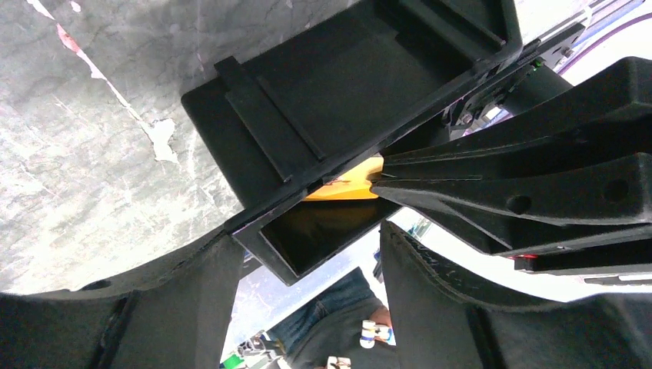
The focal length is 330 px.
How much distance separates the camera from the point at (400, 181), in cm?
About 17.8cm.

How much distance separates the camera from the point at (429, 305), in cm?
About 7.9cm.

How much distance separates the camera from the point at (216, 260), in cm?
About 10.9cm.

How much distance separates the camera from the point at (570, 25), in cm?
About 39.1cm.

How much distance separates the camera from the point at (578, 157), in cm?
About 13.2cm.

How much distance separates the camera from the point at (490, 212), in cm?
About 16.6cm.

